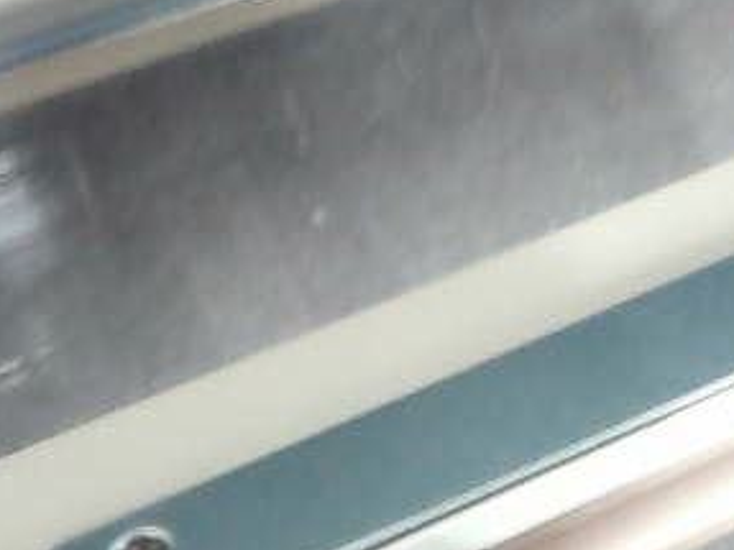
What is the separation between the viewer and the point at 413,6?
235 mm

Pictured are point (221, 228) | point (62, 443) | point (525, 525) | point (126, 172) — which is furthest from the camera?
point (126, 172)

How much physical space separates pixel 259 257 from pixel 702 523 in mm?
76

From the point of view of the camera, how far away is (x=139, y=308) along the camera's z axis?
0.177m

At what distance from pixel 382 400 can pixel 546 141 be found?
6.2 centimetres

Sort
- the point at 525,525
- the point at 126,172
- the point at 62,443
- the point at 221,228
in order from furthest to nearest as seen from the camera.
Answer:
the point at 126,172
the point at 221,228
the point at 62,443
the point at 525,525

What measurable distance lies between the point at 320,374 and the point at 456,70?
0.079 metres

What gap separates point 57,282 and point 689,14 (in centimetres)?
11.7

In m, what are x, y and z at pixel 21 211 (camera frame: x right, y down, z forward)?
(-0.060, -0.011, 0.209)

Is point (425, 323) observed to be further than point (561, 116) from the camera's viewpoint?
No

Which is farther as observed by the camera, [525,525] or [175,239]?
[175,239]

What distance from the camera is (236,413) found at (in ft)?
0.497

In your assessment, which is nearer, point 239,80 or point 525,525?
point 525,525

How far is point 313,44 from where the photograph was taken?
0.765 feet

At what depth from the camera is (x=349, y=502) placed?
12.4 cm

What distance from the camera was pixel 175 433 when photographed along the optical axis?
151 mm

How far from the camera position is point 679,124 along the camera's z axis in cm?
17.9

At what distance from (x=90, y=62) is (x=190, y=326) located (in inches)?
3.93

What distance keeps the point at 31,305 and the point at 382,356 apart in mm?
63

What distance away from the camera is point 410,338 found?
154 mm

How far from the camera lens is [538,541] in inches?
5.48

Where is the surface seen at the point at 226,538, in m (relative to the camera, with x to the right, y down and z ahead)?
(-0.015, 0.028, 0.124)

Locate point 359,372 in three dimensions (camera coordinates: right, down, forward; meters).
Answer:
(-0.001, 0.013, 0.151)
